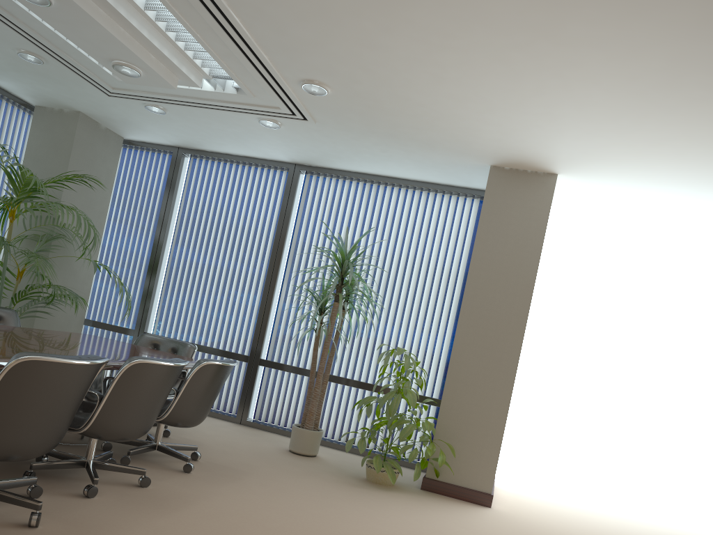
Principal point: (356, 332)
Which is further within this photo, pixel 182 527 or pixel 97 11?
pixel 97 11

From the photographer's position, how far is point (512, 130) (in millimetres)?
4732

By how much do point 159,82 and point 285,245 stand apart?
2.55 meters

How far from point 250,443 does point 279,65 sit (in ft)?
11.4

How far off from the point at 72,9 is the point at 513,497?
5.45 m

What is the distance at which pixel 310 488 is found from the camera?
190 inches

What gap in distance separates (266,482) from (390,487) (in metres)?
1.23

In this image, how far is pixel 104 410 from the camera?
3.53 meters

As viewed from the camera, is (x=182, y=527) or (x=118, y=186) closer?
(x=182, y=527)

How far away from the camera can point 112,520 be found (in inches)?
129

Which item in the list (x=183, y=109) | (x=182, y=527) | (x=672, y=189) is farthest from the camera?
(x=183, y=109)

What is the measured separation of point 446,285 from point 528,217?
4.53 ft

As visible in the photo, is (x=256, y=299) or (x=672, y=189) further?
(x=256, y=299)

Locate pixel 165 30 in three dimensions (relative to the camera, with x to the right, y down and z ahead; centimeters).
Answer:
(-134, -211, 429)

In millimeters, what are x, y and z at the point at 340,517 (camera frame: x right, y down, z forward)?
(-112, 1265, 4215)

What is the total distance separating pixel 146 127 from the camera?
22.4 ft

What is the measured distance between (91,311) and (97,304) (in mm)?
116

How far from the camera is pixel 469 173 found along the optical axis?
6.03 metres

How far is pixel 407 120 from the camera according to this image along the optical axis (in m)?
4.97

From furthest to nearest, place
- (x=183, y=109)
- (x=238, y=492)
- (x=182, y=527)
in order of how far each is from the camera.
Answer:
(x=183, y=109)
(x=238, y=492)
(x=182, y=527)

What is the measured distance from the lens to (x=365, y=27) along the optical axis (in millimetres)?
3648

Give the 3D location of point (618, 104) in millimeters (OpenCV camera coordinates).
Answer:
(1685, -1465, 3947)

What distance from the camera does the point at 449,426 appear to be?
5.60 metres
